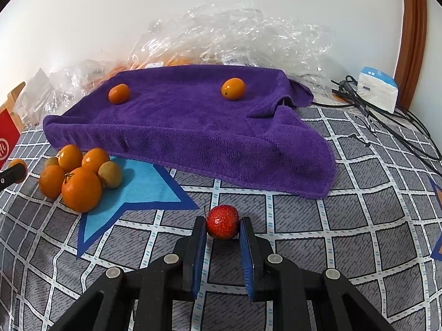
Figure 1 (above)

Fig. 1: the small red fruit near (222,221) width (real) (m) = 0.019
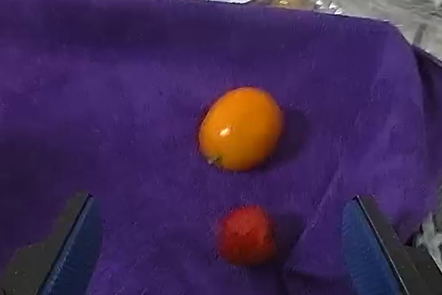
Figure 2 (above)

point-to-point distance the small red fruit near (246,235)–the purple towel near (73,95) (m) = 0.127
